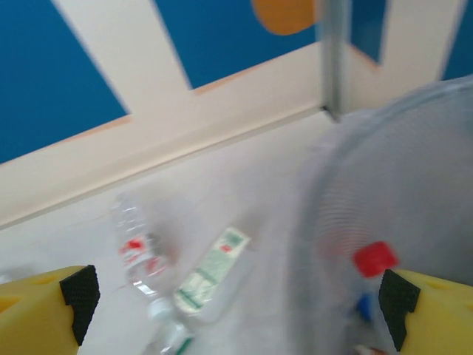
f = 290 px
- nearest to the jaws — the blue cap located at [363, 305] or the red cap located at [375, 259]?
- The red cap is nearest.
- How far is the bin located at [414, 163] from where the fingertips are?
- About 16.8 cm from the bin located at [414, 163].
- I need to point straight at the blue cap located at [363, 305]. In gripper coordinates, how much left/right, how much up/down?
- Shift 14.4 cm to the right and 20.6 cm down.
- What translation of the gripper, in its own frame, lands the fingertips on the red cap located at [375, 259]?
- In the end effector's own frame, reaching the red cap located at [375, 259] takes a move of 10.9 cm to the right, 8.8 cm down and 10.7 cm forward.
